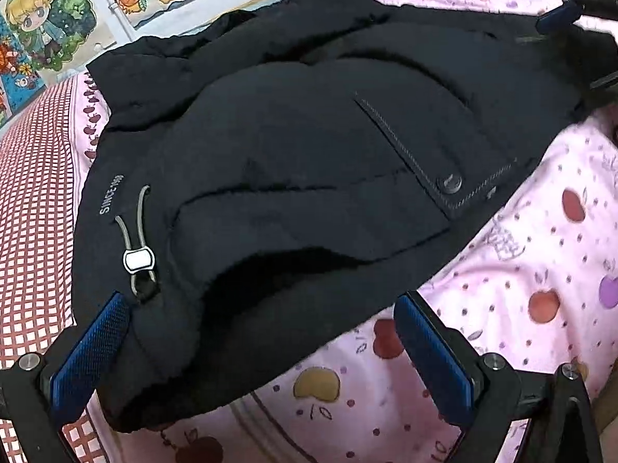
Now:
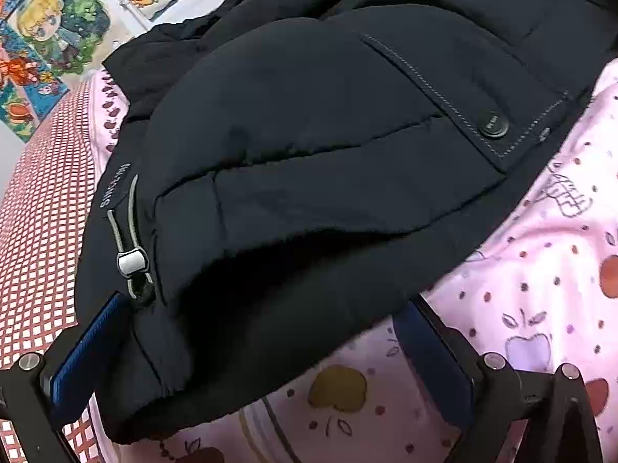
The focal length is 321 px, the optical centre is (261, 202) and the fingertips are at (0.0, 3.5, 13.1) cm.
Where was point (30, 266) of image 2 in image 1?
[8, 262]
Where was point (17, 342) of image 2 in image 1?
out of view
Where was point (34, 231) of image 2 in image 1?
[12, 227]
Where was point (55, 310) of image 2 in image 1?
[36, 309]
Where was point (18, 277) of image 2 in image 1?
out of view
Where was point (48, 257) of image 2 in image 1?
[27, 255]
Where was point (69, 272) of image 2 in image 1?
[49, 273]
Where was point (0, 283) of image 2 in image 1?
out of view
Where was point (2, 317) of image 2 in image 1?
out of view
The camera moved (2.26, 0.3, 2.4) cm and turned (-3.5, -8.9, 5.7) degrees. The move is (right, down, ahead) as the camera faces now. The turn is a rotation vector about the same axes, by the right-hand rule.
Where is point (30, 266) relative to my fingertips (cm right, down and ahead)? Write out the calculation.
Match in image 1: (8, 262)
Lens distortion: too large to triangulate
Depth by eye ≈ 22.7 cm
Right of the camera ≈ -20.6 cm
Down from the camera ≈ 5.7 cm
Offset = (right, down, depth) - fingertips = (-20.6, 5.7, 22.7) - (0.0, 3.5, 13.1) = (-20.6, 2.2, 9.6) cm
Would closing now pinch that exact spot? no
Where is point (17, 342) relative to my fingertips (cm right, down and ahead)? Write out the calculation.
Match in image 1: out of view, so can't triangulate
Depth by eye ≈ 17.0 cm
Right of the camera ≈ -18.3 cm
Down from the camera ≈ 10.4 cm
Offset = (right, down, depth) - fingertips = (-18.3, 10.4, 17.0) - (0.0, 3.5, 13.1) = (-18.3, 6.9, 3.9) cm
Would closing now pinch that exact spot? no
